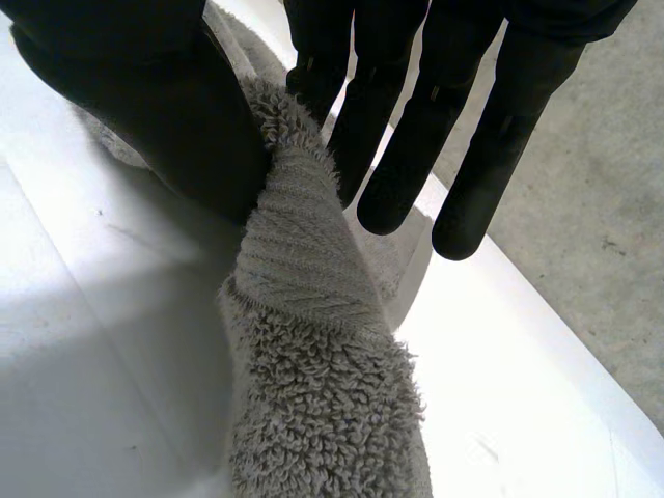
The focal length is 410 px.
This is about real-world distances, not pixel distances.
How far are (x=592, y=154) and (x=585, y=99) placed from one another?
0.068m

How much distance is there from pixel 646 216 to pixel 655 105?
5.03 inches

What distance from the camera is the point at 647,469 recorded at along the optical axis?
0.386 meters

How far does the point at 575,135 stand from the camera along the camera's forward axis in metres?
0.511

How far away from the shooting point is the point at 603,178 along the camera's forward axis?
504mm

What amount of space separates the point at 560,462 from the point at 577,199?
359 millimetres

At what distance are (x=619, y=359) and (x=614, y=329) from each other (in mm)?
42

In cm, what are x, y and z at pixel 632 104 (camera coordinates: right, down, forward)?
(35.4, -16.4, 47.1)

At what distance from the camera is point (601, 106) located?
1.602ft

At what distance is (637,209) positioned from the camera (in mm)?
491

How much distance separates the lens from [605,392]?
0.456 metres

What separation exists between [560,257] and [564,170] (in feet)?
0.384

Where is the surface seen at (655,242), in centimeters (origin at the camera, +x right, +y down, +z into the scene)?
(39.5, -0.4, 48.9)

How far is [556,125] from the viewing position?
20.49 inches

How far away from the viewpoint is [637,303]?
514 millimetres

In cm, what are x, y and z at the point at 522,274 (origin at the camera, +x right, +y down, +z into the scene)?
(27.7, 4.1, 58.2)

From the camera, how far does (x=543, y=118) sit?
52.9cm

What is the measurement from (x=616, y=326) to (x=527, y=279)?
121mm
